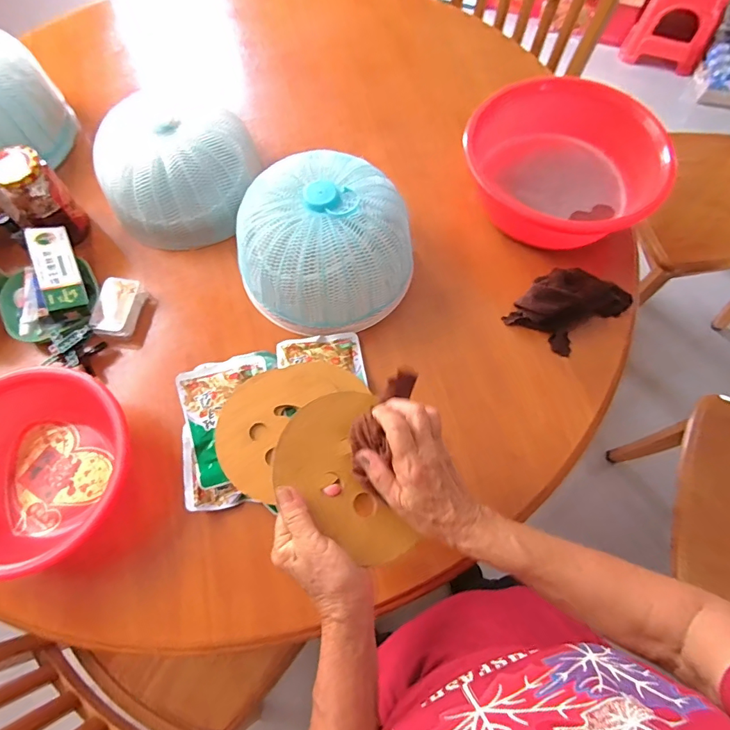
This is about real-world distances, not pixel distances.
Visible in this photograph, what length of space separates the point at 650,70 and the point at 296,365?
209.3cm

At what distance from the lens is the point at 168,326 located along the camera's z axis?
63.5 centimetres

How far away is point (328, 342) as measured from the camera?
590 mm

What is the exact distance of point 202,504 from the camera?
502mm

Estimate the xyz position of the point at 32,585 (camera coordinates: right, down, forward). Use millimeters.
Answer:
(-375, 250, 473)

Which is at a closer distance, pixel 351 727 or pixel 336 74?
pixel 351 727

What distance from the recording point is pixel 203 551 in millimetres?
498

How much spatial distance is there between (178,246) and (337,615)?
55.6cm

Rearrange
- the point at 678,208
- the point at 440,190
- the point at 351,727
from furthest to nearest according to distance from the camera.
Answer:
1. the point at 678,208
2. the point at 440,190
3. the point at 351,727

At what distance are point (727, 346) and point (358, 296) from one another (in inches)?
56.21

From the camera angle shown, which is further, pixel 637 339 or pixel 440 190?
pixel 637 339

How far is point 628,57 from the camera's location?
183.7cm

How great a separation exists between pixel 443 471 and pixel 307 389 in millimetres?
220

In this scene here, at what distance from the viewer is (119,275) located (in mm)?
660

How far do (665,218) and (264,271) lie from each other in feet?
3.707

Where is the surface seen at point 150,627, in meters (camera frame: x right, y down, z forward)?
(-0.240, 0.294, 0.466)

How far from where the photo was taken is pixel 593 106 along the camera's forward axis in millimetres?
656

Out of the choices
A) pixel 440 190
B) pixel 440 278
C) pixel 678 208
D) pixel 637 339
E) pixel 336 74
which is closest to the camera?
pixel 440 278

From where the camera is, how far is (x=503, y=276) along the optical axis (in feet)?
2.118

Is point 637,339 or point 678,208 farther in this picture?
point 637,339

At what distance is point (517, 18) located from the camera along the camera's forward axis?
3.766ft

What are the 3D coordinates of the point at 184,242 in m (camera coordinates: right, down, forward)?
(-0.267, -0.177, 0.654)

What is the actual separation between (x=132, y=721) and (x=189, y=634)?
38.3cm
